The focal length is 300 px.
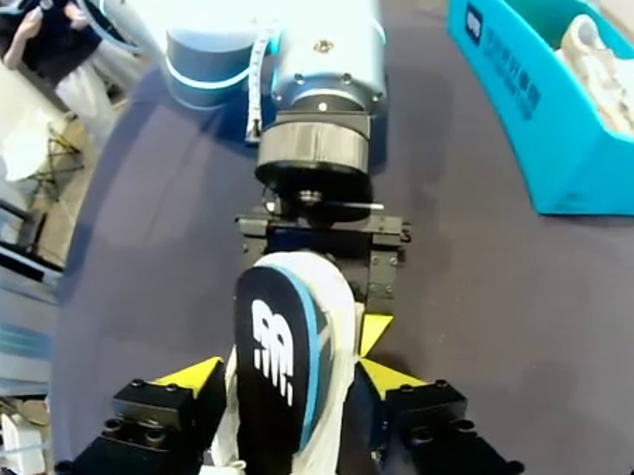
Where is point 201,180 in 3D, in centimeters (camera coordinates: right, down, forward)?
(-14.1, -7.2, 34.2)

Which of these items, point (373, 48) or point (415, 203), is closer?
point (373, 48)

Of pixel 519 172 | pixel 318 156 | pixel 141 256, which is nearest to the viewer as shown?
pixel 318 156

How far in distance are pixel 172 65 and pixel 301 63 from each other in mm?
154

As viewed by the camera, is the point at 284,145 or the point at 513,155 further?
the point at 513,155

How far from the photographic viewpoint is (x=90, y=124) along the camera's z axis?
1142mm

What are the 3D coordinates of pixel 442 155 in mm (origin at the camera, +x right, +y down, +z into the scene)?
(137, -90, 295)

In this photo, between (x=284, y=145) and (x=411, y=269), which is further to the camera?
(x=411, y=269)

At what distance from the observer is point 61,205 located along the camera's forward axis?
5.291ft

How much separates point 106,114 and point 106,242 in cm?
133.7

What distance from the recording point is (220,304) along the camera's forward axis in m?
0.28

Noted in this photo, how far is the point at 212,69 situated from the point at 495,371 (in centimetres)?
37.8

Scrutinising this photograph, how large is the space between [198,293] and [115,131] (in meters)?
0.41

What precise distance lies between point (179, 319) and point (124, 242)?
14.9 centimetres

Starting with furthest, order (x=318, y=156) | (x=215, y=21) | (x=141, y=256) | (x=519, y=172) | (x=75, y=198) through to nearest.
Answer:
1. (x=75, y=198)
2. (x=141, y=256)
3. (x=519, y=172)
4. (x=215, y=21)
5. (x=318, y=156)

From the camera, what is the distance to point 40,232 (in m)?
1.58

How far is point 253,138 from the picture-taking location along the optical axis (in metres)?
0.24

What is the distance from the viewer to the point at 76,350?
0.28 meters

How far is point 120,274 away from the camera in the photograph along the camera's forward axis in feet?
1.03

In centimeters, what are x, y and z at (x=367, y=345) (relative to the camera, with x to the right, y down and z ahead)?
(3.8, 7.8, 20.5)

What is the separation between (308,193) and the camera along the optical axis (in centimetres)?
17.1

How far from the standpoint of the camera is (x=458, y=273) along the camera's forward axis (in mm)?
246

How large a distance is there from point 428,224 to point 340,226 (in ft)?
0.35
